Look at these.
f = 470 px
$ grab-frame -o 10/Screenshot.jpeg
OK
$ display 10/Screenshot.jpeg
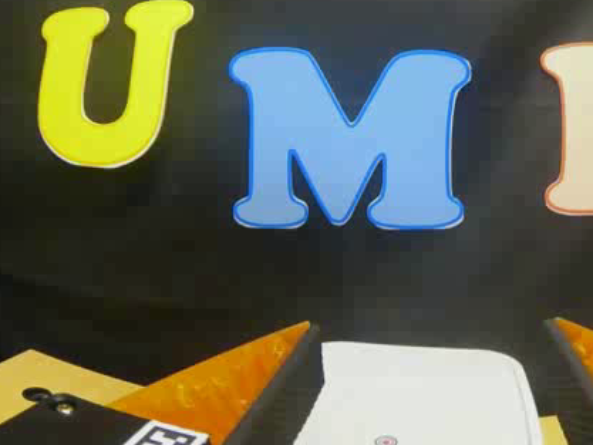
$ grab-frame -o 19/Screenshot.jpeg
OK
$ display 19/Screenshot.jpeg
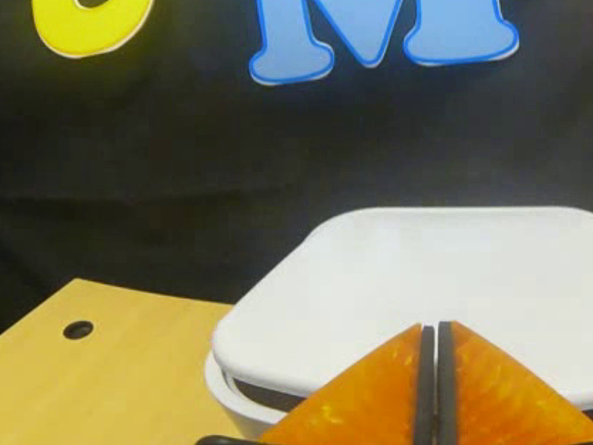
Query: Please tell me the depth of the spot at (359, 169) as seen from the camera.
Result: Approx. 56.4 cm
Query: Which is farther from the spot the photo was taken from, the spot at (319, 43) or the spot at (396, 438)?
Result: The spot at (319, 43)
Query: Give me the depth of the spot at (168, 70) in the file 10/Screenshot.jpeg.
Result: Approx. 62.5 cm
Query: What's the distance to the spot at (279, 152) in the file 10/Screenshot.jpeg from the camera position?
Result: Approx. 62.9 cm
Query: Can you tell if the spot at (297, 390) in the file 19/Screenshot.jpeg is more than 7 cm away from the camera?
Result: Yes
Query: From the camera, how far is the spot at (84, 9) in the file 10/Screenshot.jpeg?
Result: Approx. 62.1 cm
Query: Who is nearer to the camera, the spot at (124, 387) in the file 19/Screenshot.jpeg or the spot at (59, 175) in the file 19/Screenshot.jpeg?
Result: The spot at (124, 387) in the file 19/Screenshot.jpeg
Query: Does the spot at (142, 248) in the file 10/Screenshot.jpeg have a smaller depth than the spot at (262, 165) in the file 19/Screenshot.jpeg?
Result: No
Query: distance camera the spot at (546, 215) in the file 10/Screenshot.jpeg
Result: Approx. 57.5 cm
